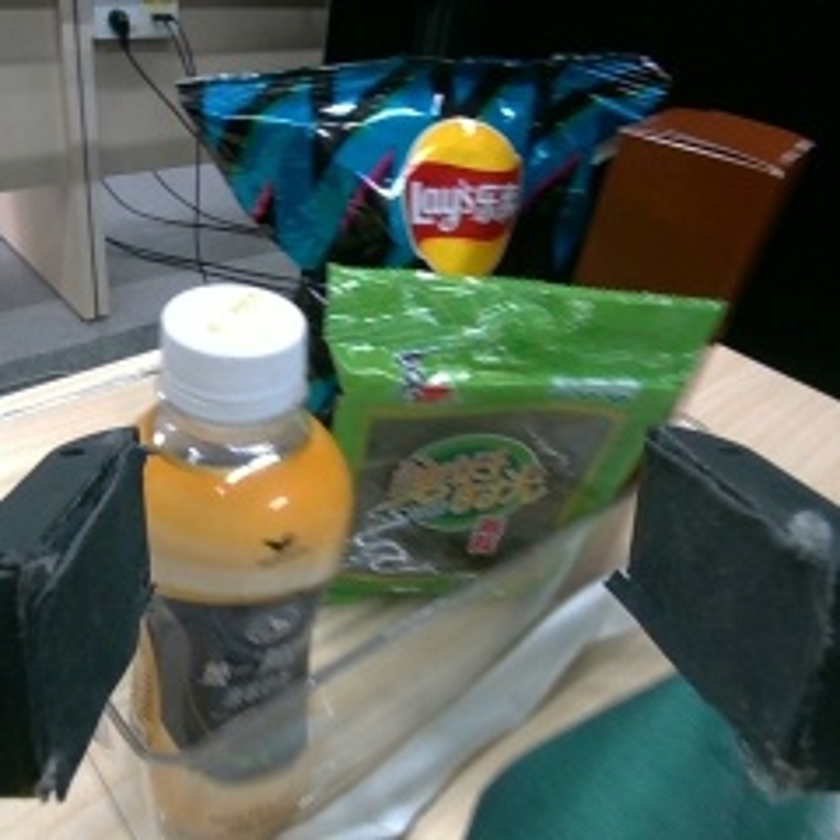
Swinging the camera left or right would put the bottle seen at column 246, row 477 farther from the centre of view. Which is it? right
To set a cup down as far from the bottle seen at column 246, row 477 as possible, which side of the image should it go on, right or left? right
